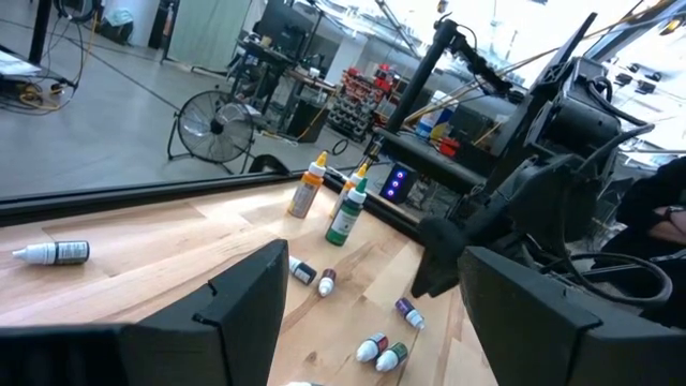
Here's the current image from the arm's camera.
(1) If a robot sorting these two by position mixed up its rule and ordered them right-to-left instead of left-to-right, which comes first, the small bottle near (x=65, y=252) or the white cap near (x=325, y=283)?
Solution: the white cap
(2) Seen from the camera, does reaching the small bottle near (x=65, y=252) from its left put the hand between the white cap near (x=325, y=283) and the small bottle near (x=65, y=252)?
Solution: no
